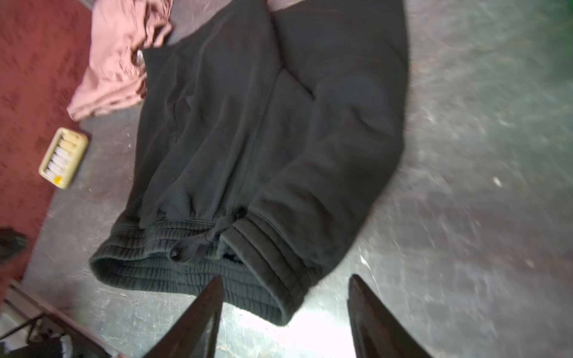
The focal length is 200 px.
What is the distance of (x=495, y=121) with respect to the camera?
7.52 inches

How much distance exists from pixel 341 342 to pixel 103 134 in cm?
58.8

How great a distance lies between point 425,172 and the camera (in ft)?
0.669

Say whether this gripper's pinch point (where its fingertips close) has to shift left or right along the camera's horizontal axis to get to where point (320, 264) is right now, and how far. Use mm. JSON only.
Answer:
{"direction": "right", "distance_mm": 39}

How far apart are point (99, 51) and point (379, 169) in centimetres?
70.5

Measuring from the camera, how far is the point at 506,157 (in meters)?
0.182

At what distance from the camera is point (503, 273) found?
166 millimetres

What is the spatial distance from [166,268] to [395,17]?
0.431 metres

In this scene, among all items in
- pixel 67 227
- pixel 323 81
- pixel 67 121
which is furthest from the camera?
pixel 67 121

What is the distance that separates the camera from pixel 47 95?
52.6 centimetres

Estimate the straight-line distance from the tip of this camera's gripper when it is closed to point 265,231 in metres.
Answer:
0.099

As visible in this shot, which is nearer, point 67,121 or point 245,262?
point 245,262

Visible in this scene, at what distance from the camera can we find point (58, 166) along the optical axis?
461 mm

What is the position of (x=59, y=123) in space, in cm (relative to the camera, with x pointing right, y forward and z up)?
(-60.5, 54.3, 12.7)

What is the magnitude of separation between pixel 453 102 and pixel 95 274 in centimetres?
47.8

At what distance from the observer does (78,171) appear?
0.466 metres

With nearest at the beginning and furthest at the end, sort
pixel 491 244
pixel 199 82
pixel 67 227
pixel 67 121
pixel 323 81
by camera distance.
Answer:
pixel 491 244 → pixel 323 81 → pixel 199 82 → pixel 67 227 → pixel 67 121

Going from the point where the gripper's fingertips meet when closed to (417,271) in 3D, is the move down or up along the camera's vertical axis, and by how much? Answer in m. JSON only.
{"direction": "down", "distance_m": 0.035}

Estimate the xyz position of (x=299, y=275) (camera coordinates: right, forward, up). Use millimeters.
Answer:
(16, 195, -92)

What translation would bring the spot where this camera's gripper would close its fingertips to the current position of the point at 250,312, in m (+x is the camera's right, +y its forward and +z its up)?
(-0.035, 0.129, -0.094)

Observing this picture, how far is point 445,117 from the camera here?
0.683 ft

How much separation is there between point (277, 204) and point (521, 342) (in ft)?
0.706

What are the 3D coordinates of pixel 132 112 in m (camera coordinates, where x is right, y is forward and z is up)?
(-0.326, 0.436, 0.123)

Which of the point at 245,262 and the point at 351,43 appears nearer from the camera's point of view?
the point at 245,262

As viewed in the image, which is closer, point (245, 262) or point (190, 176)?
point (245, 262)

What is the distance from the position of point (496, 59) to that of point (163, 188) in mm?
429

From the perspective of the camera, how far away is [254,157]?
10.49 inches
